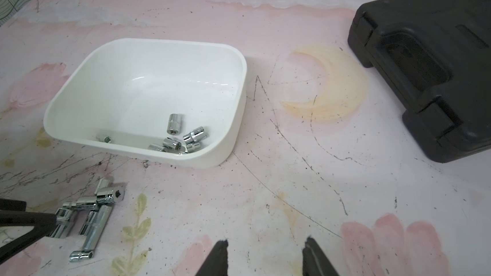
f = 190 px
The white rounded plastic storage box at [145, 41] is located 32.4 cm from the end effector's fingertips.
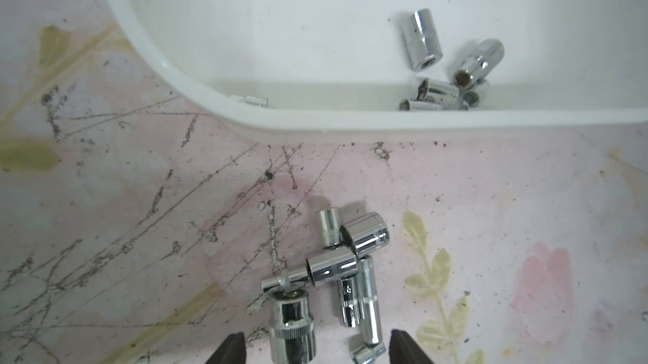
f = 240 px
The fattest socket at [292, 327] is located 2.6 cm from the end effector's fingertips.
